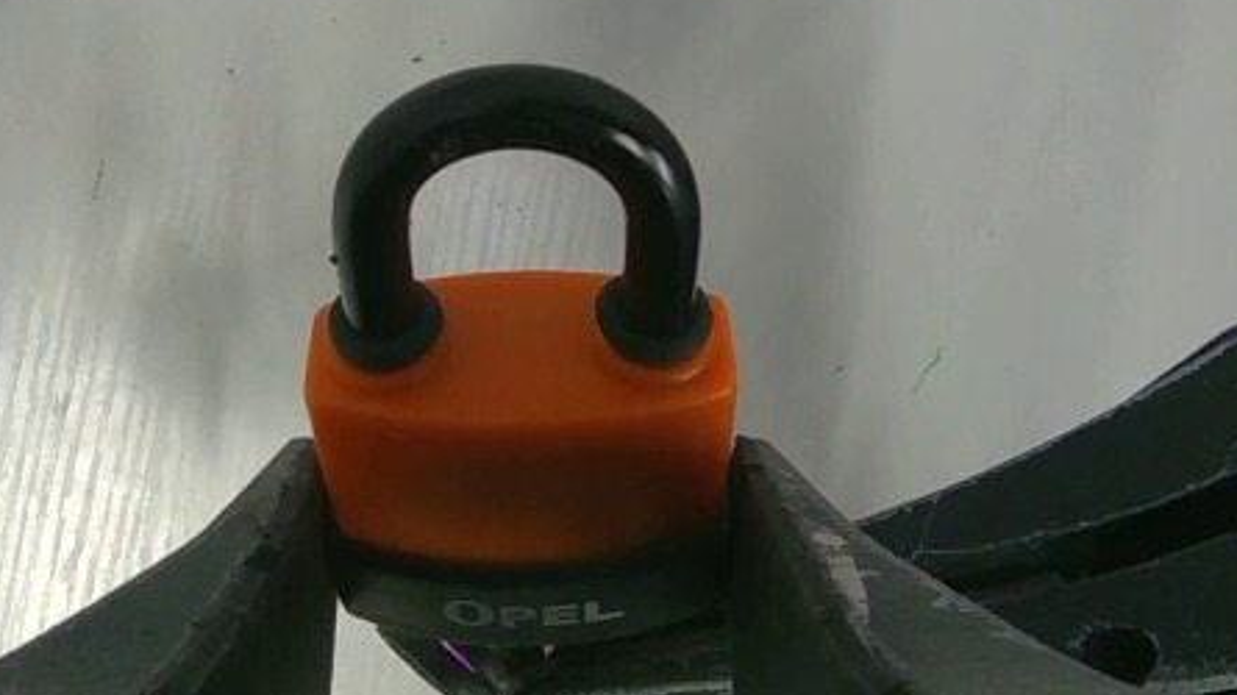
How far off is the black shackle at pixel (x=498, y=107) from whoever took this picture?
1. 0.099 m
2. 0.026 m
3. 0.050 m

1.

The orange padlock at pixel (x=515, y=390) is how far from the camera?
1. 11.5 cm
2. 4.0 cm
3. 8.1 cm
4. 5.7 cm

1.

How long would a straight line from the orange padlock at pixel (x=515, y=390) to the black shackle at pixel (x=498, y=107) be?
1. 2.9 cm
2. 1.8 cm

1.

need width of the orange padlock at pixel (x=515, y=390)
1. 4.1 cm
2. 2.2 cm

1.

